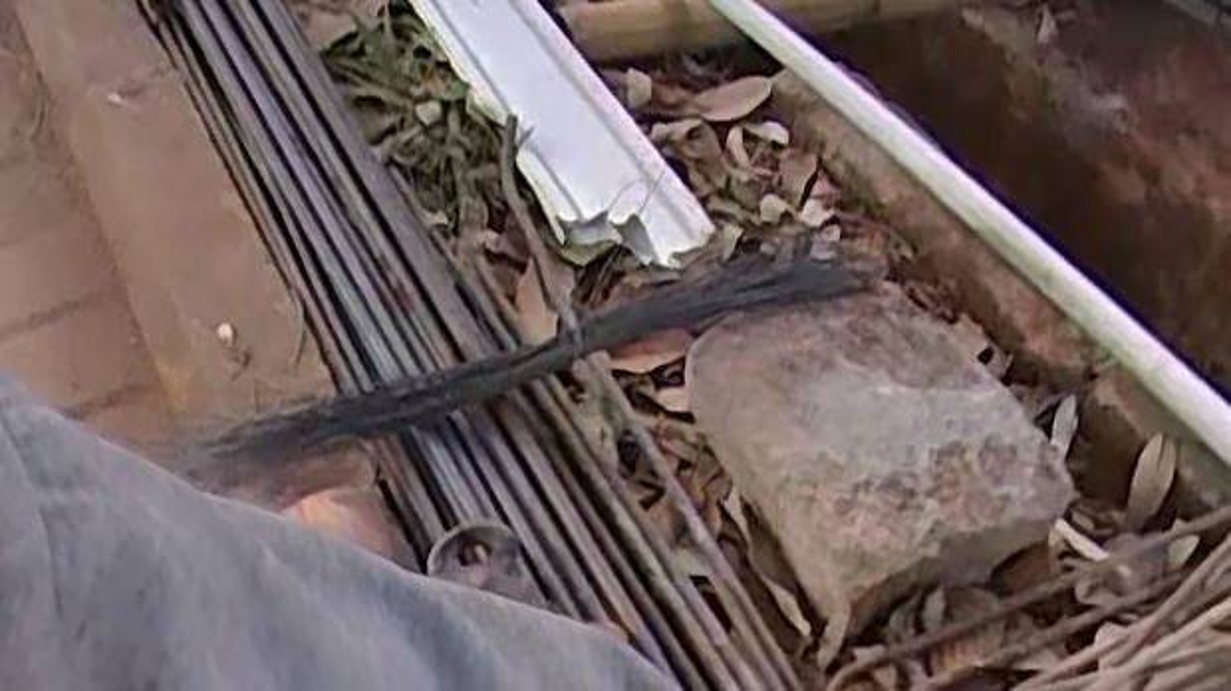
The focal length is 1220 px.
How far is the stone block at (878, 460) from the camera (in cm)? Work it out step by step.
Endpoints: (790, 305), (971, 582)
Real size ≈ 20.4 cm
Apparent size = √((971 − 790)² + (582 − 305)²) = 331 px
Depth = focal length × real size ÷ apparent size = 1220 × 20.4 ÷ 331 = 75.2 cm
